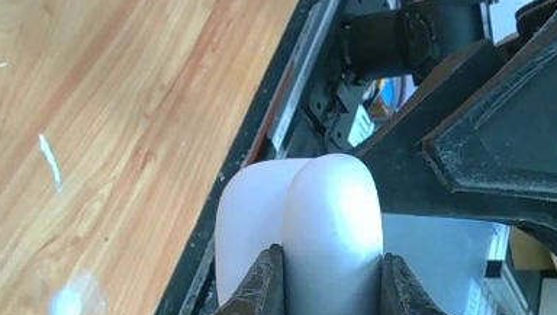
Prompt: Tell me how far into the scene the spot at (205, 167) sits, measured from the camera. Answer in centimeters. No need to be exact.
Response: 45 centimeters

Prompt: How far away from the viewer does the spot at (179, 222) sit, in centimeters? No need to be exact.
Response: 43 centimeters

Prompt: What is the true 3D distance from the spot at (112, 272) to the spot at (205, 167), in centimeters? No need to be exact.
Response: 10 centimeters

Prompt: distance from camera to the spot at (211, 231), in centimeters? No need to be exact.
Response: 45 centimeters

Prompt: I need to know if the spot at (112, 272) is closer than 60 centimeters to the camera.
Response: Yes

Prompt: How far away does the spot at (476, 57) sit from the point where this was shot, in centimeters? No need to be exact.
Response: 20 centimeters

